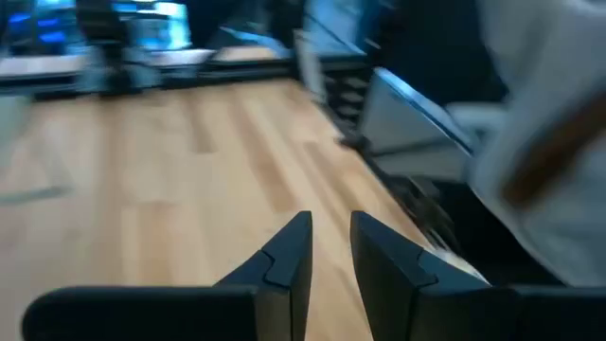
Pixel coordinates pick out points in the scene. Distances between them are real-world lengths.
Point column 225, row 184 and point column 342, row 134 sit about 0.247 meters from each other.
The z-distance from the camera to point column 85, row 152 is 0.462 meters.
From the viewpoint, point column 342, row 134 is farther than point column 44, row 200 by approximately 0.194 meters.
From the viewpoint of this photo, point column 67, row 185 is 0.413 meters away.
